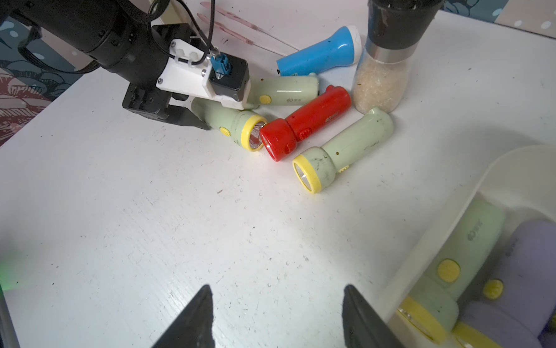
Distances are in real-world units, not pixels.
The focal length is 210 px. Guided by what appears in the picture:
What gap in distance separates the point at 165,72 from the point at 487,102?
38.2 centimetres

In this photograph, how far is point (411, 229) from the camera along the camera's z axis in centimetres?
22.6

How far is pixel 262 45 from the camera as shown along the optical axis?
37.5 cm

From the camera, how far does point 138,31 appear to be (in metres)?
0.198

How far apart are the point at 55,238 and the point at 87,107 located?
0.760ft

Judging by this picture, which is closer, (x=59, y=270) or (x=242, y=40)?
(x=59, y=270)

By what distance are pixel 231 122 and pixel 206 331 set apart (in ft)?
0.745

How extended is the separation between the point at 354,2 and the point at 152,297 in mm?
523

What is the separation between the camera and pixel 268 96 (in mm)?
291

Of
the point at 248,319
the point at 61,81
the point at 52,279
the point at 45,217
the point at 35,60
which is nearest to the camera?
the point at 248,319

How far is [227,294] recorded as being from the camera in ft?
0.767

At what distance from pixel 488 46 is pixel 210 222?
43.8cm

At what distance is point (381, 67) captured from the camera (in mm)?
228

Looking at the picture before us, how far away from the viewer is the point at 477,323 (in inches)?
6.19

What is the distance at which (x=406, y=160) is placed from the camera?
25.4cm

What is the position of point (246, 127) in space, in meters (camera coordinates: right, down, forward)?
(-0.039, -0.053, 0.259)

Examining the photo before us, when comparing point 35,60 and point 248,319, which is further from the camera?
point 35,60

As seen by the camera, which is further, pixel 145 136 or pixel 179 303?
pixel 145 136

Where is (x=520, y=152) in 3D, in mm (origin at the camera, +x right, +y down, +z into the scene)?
(190, -16, 166)

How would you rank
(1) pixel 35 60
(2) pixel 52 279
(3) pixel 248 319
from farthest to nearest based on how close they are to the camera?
(1) pixel 35 60
(2) pixel 52 279
(3) pixel 248 319

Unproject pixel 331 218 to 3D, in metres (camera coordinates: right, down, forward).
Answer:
(0.062, 0.048, 0.245)

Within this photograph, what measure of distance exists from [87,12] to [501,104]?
435mm

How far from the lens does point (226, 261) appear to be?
24.7 centimetres
